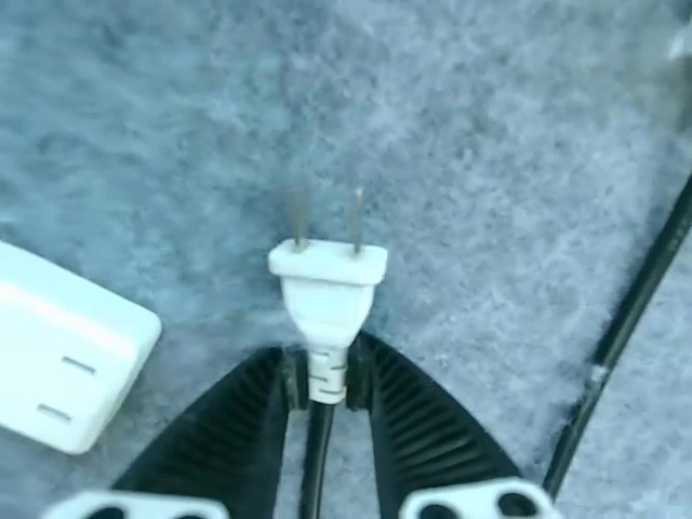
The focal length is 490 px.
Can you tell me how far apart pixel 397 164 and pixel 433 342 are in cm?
4.3

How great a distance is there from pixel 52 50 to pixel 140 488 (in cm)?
8.5

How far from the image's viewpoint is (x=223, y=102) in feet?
0.33

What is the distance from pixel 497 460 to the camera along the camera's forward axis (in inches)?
3.31

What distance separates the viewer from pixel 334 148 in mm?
105

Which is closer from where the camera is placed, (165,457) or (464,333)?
(165,457)

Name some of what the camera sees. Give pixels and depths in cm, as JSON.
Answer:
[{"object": "white outlet socket", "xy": [63, 362], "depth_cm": 9.6}, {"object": "white two-prong plug", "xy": [328, 284], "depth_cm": 10.0}]

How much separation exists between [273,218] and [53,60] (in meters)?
0.05

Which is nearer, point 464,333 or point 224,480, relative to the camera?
point 224,480

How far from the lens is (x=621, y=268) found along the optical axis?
0.12 metres

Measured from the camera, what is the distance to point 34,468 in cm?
12.2

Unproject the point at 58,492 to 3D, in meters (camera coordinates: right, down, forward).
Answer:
(-0.077, 0.059, 0.124)

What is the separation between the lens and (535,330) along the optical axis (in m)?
0.12

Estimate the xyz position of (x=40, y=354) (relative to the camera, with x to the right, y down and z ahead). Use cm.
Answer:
(-6.2, 1.8, 9.5)

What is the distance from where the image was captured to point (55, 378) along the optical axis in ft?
0.32

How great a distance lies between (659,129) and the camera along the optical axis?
0.350ft

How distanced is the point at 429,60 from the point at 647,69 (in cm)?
4.6
